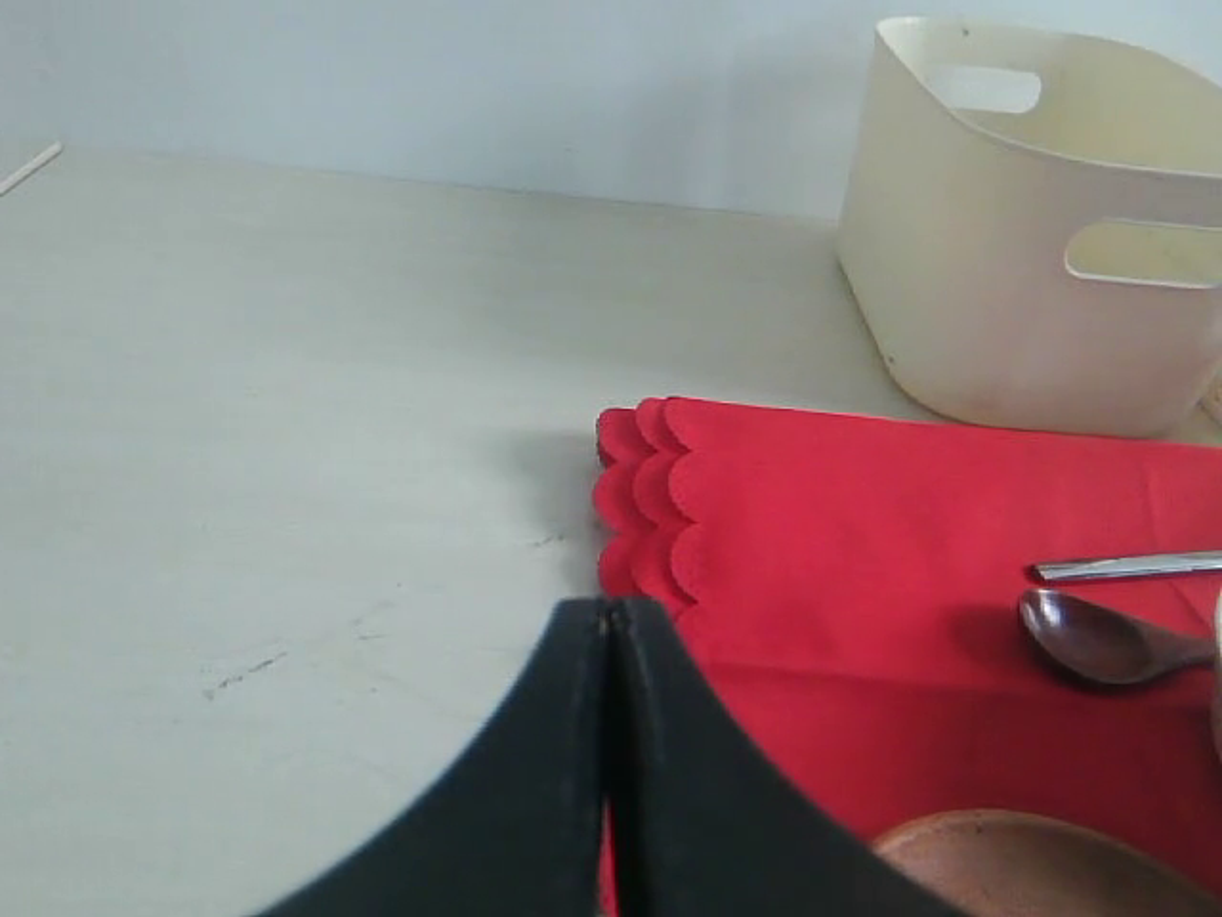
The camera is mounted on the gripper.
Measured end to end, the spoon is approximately 0.060m.
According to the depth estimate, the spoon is 0.347m from the camera.
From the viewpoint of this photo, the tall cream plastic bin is 0.408m away.
